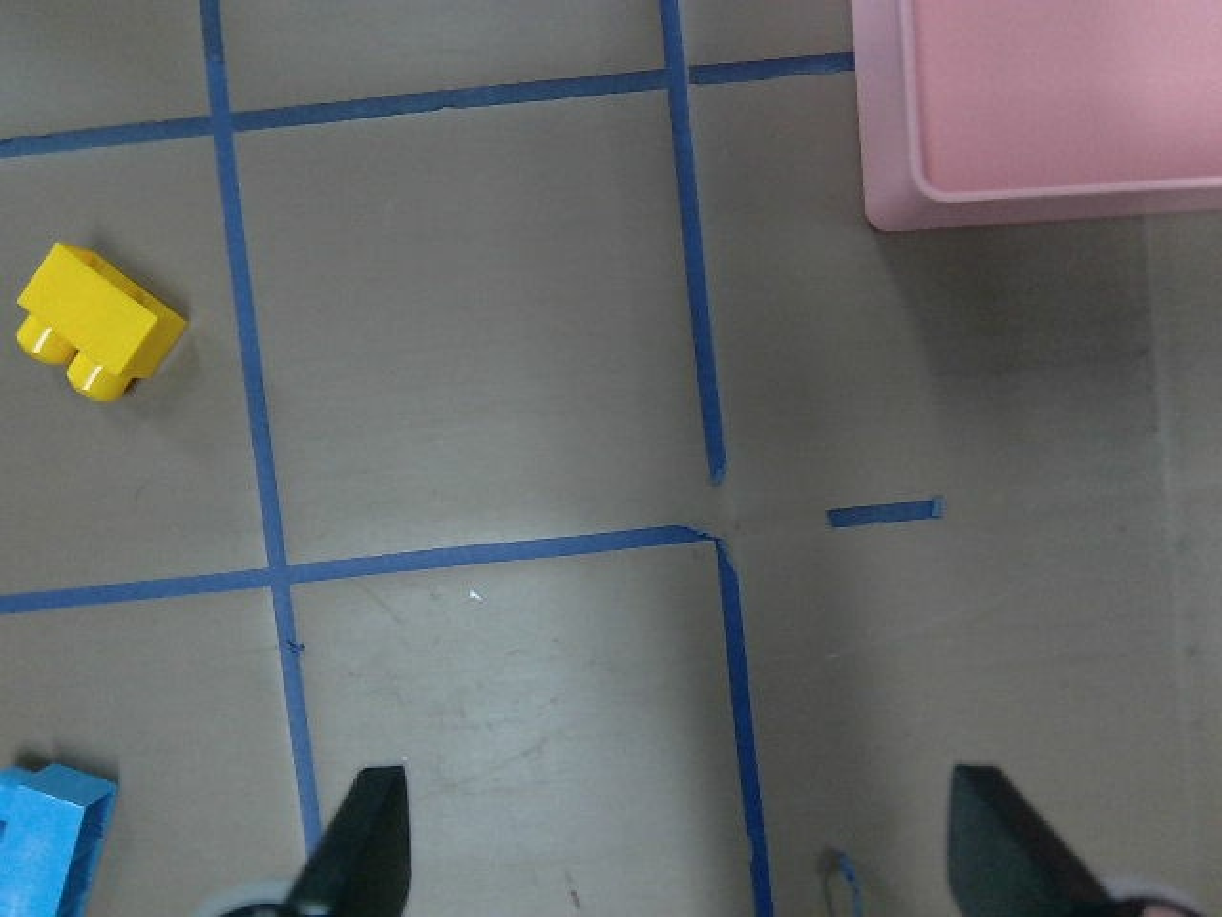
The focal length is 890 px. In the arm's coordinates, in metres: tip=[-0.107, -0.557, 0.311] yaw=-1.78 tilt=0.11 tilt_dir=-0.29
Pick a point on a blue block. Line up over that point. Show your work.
Blue block: at (58, 807)
Spot straight below the gripper: (639, 569)
Error right in the image ≈ -0.301 m
Error up in the image ≈ -0.114 m
Image right, in the arm's axes = (cos(yaw), sin(yaw)) = (cos(-1.78), sin(-1.78)) = (-0.208, -0.978)
Image up, in the arm's axes = (-sin(yaw), cos(yaw)) = (0.978, -0.208)
Move = error right × image right + error up × image up = -0.301 × (-0.208, -0.978) + (-0.114) × (0.978, -0.208) = (-0.049, 0.318) m
Goal = tip + move = (-0.107, -0.557) + (-0.049, 0.318) = (-0.156, -0.239) m
Length of the move = √((-0.049)² + 0.318²) = 0.322 m
Lined up already (within 0.02 m)? 0.322 ≥ 0.02, so no
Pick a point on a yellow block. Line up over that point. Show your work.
Yellow block: at (90, 319)
Spot straight below the gripper: (639, 569)
Error right in the image ≈ -0.271 m
Error up in the image ≈ 0.134 m
Image right, in the arm's axes = (cos(yaw), sin(yaw)) = (cos(-1.78), sin(-1.78)) = (-0.208, -0.978)
Image up, in the arm's axes = (-sin(yaw), cos(yaw)) = (0.978, -0.208)
Move = error right × image right + error up × image up = -0.271 × (-0.208, -0.978) + 0.134 × (0.978, -0.208) = (0.187, 0.237) m
Goal = tip + move = (-0.107, -0.557) + (0.187, 0.237) = (0.080, -0.320) m
Length of the move = √(0.187² + 0.237²) = 0.302 m
Lined up already (within 0.02 m)? 0.302 ≥ 0.02, so no
